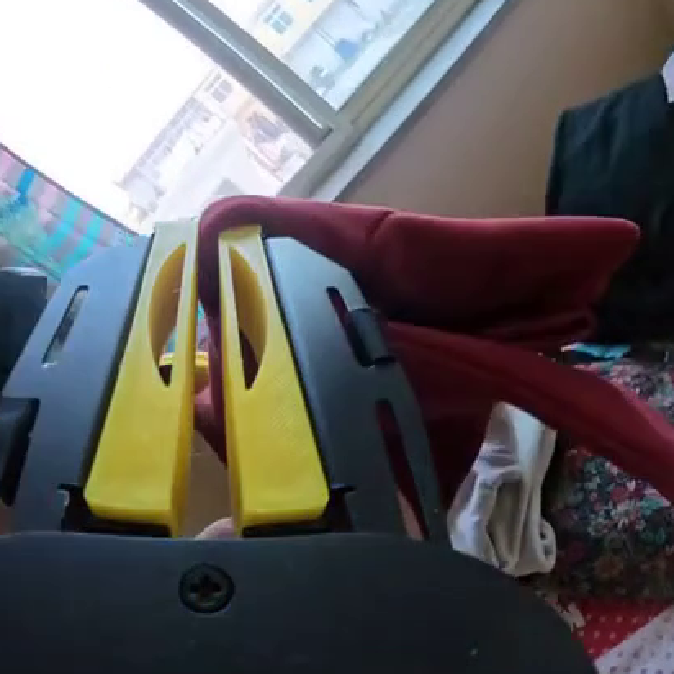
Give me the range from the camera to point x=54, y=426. approx. 6.4 centimetres
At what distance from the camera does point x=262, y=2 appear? approx. 114.0 centimetres
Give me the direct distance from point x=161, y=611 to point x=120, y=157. approx. 149.9 centimetres
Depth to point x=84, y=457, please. approx. 6.3 centimetres
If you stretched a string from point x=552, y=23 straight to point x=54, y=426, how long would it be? approx. 160.5 centimetres
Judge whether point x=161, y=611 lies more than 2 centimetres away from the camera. yes
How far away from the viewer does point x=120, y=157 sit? approx. 125.6 centimetres
